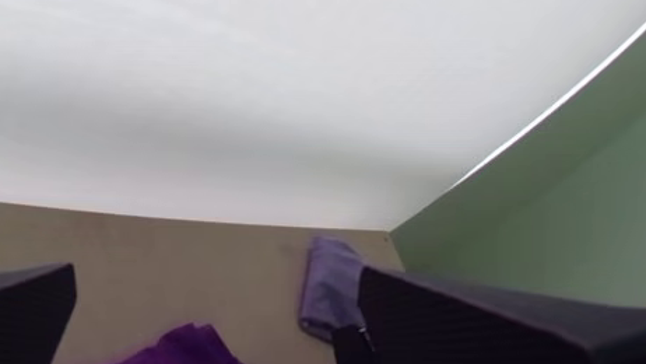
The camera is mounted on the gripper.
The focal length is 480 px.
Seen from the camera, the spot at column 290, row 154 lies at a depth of 67.1cm.
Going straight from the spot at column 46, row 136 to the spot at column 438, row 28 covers 47.1cm.
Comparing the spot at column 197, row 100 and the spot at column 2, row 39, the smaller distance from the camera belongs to the spot at column 2, row 39.
